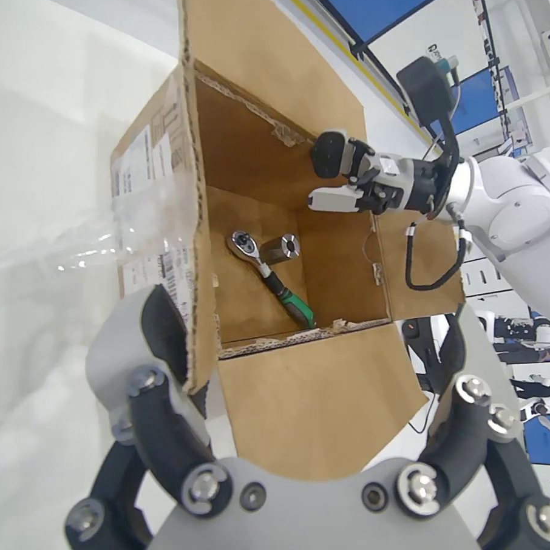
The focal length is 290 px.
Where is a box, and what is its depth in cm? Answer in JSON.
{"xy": [315, 402], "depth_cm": 25.3}
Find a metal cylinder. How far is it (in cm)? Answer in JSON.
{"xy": [282, 249], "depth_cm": 42.6}
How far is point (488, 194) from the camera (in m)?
0.312
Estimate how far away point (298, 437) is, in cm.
22.6
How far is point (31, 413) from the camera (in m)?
0.228
